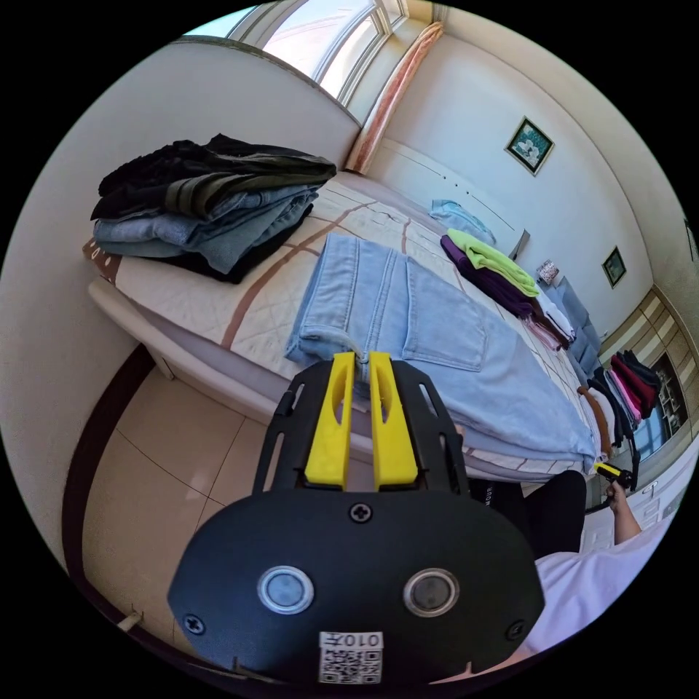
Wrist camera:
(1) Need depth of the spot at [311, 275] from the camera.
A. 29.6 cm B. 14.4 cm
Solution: A
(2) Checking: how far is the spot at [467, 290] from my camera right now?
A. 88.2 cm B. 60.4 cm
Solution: B
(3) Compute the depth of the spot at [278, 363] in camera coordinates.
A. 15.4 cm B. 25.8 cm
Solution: B
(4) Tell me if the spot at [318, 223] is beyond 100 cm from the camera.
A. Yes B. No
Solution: B
